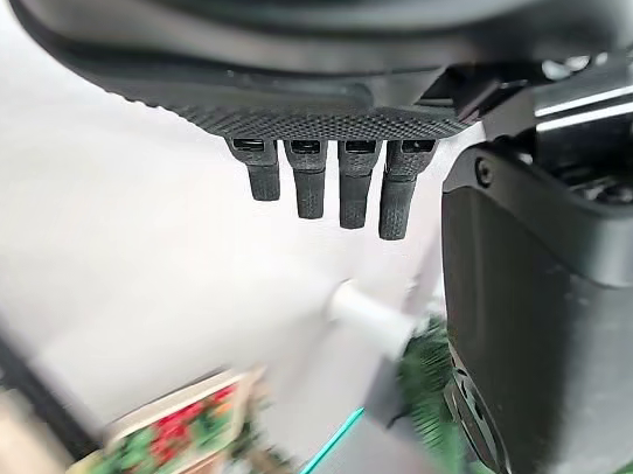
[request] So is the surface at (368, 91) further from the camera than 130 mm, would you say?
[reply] No
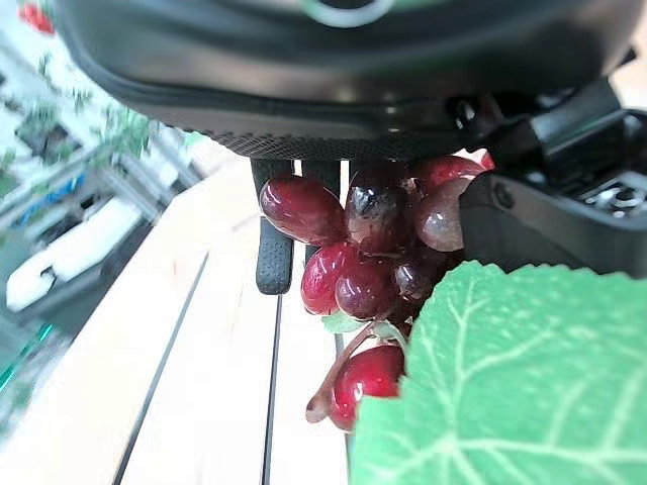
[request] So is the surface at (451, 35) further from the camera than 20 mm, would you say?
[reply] Yes
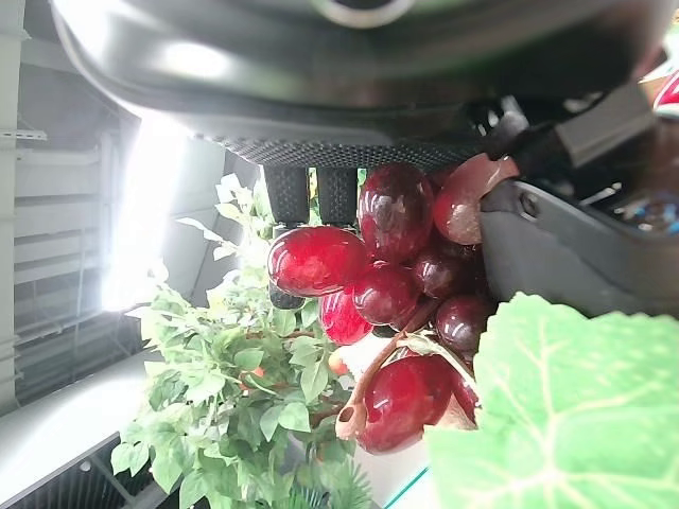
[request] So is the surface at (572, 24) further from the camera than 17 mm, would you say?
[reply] Yes
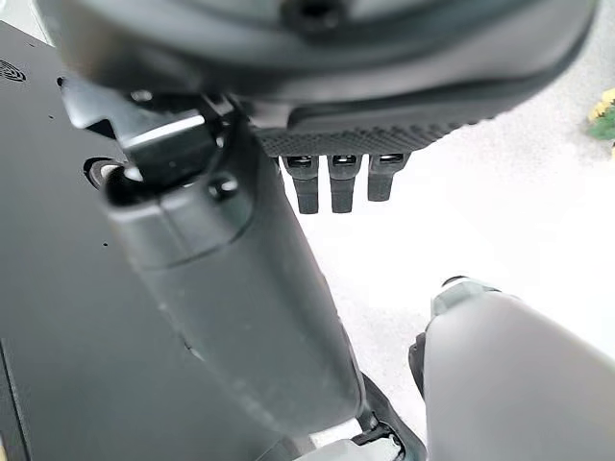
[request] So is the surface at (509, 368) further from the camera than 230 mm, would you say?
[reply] No
